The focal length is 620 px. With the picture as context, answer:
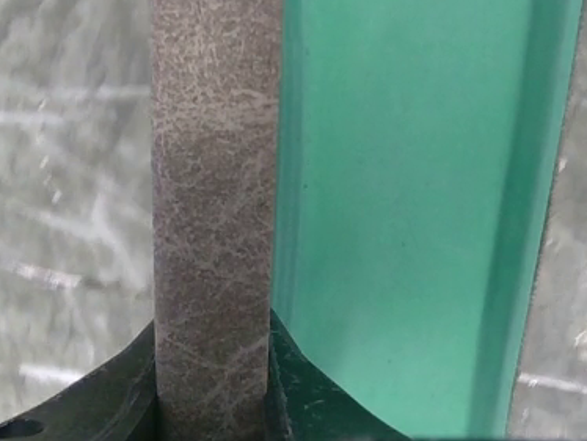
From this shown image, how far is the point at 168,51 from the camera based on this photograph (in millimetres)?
78

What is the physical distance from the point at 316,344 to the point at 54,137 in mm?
118

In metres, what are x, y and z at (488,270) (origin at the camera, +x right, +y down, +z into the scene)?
(0.058, 0.015, 0.188)

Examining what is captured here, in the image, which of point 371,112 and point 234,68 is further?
point 371,112

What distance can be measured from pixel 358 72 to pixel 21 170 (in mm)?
128

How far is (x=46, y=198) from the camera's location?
21.9 cm

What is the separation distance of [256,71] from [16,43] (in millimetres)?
167

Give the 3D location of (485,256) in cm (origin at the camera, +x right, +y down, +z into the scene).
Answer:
(5.7, 1.1, 18.7)

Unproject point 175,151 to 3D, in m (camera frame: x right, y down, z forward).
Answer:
(-0.016, -0.009, 0.081)

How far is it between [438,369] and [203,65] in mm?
143

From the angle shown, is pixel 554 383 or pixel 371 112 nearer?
pixel 371 112

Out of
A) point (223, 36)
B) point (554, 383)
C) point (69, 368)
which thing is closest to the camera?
point (223, 36)

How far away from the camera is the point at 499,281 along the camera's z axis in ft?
0.620

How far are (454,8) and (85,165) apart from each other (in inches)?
5.13

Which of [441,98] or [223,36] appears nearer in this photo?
[223,36]

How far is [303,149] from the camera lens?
17.5 centimetres

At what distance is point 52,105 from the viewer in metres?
0.213

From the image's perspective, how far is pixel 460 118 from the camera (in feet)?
0.585

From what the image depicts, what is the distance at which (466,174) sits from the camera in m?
0.181

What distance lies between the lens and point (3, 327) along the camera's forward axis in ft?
0.761

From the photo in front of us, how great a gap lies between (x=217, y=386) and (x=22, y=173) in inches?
6.42

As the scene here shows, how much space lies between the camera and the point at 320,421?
0.080 metres

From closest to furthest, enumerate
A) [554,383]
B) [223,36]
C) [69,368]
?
[223,36], [554,383], [69,368]
